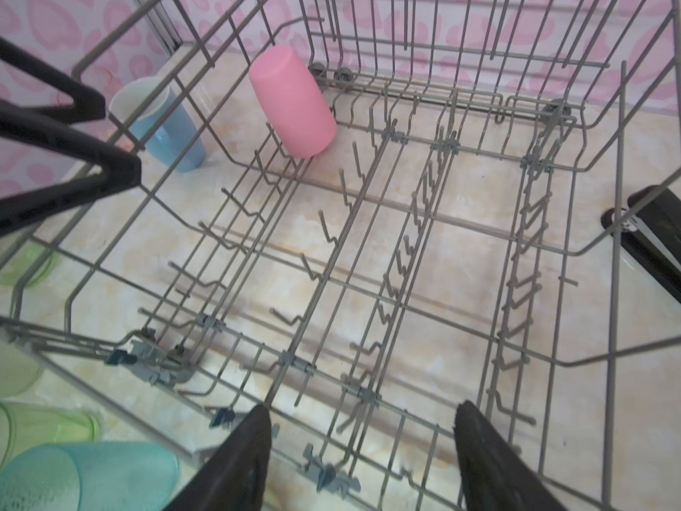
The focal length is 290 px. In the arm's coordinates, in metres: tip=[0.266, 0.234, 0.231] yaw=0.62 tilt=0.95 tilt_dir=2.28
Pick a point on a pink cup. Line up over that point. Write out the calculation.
Pink cup: pixel (286, 89)
Going straight down, the gripper lands at: (384, 417)
Gap right in the image ≈ -0.089 m
Gap up in the image ≈ 0.304 m
Image right, in the arm's axes = (cos(yaw), sin(yaw)) = (cos(0.62), sin(0.62)) = (0.814, 0.581)
Image up, in the arm's axes = (-sin(yaw), cos(yaw)) = (-0.581, 0.814)
Move = gap right · image right + gap up · image up = -0.089 · (0.814, 0.581) + 0.304 · (-0.581, 0.814) = (-0.249, 0.196) m
New position = tip + move = (0.266, 0.234) + (-0.249, 0.196) = (0.017, 0.430) m
Distance to move = √((-0.249)² + 0.196²) = 0.317 m
Lined up already (within 0.02 m)? 0.317 ≥ 0.02, so no
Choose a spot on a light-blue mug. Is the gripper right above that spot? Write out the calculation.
Light-blue mug: pixel (175, 132)
Going straight down, the gripper lands at: (384, 417)
Gap right in the image ≈ -0.270 m
Gap up in the image ≈ 0.329 m
Image right, in the arm's axes = (cos(yaw), sin(yaw)) = (cos(0.62), sin(0.62)) = (0.814, 0.581)
Image up, in the arm's axes = (-sin(yaw), cos(yaw)) = (-0.581, 0.814)
Move = gap right · image right + gap up · image up = -0.270 · (0.814, 0.581) + 0.329 · (-0.581, 0.814) = (-0.411, 0.111) m
New position = tip + move = (0.266, 0.234) + (-0.411, 0.111) = (-0.145, 0.345) m
Distance to move = √((-0.411)² + 0.111²) = 0.426 m
Lined up (within 0.02 m)? 0.426 ≥ 0.02, so no
